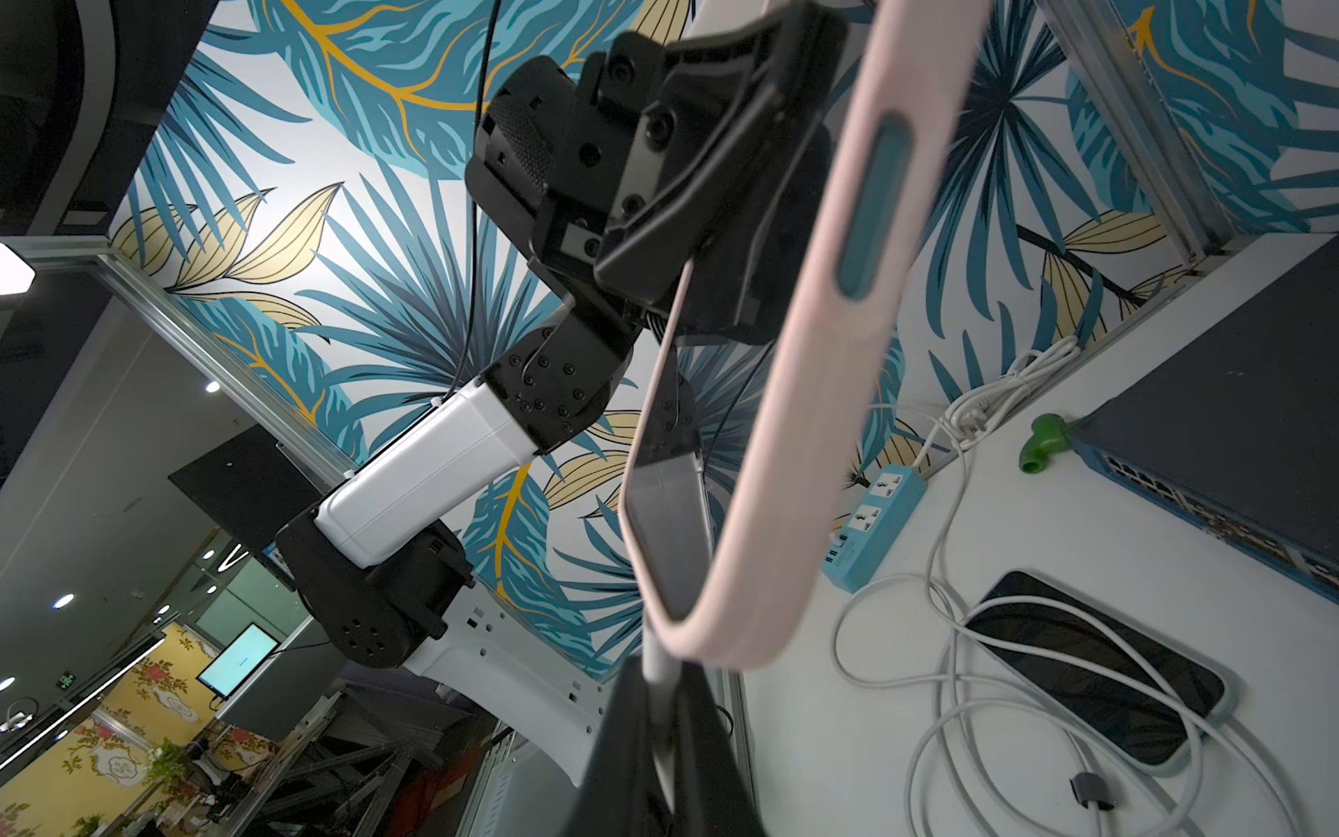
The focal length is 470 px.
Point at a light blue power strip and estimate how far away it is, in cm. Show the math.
Position in the image: (876, 521)
Endpoints: (835, 584), (912, 469)
Size in pixels = sqrt((912 - 835)^2 + (584 - 469)^2) = 138 px
Real size ≈ 16.1 cm
Depth = focal length * real size / size in pixels = 470 * 16.1 / 138 = 54.8 cm
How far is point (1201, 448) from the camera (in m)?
0.34
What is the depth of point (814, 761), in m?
0.44
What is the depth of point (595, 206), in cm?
14.5
